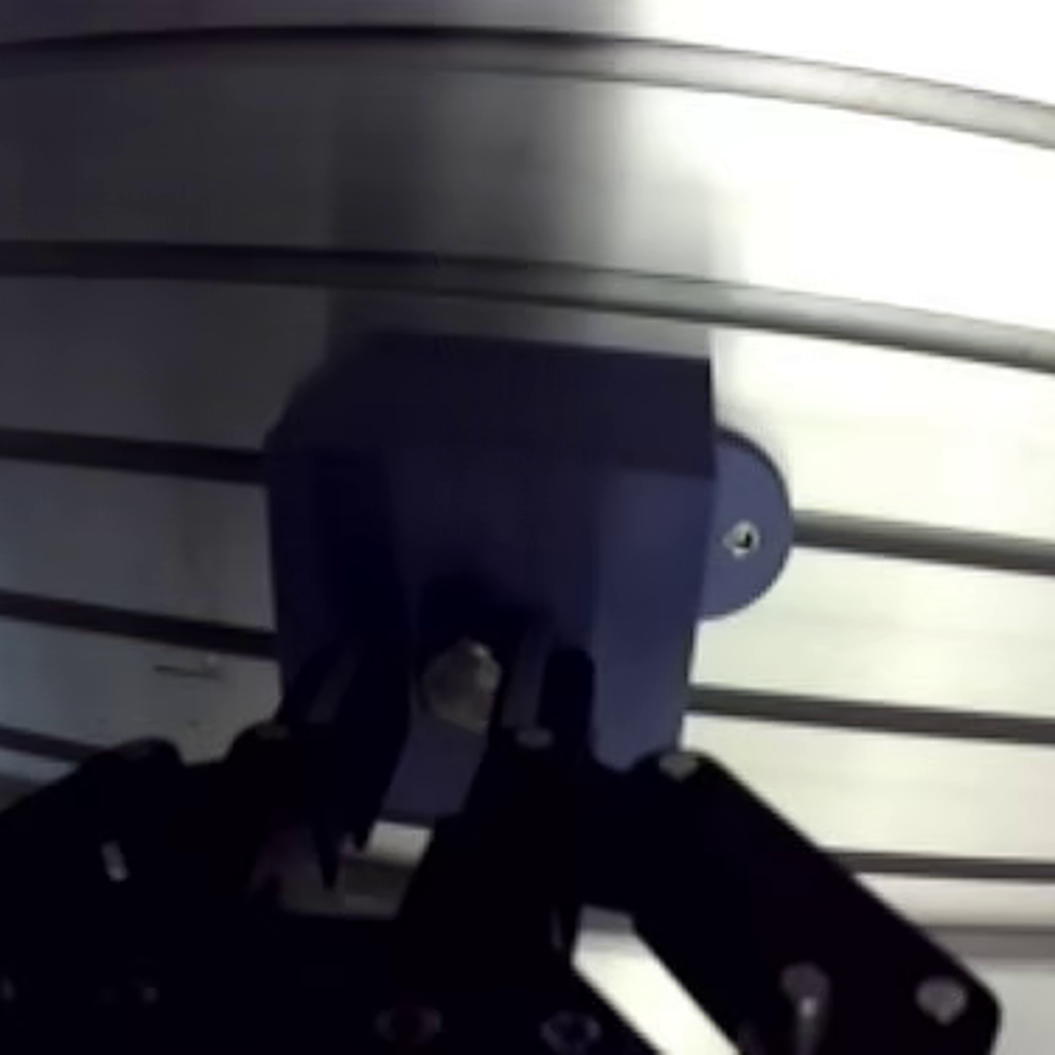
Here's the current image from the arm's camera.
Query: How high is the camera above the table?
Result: about 22 cm
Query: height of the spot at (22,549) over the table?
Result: about 0 cm
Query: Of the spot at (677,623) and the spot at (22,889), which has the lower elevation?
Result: the spot at (677,623)
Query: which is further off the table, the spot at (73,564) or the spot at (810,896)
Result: the spot at (810,896)
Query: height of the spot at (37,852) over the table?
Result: about 15 cm
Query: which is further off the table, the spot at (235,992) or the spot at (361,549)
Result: the spot at (235,992)
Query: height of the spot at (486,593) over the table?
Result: about 7 cm
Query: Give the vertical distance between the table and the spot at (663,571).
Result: about 7 cm
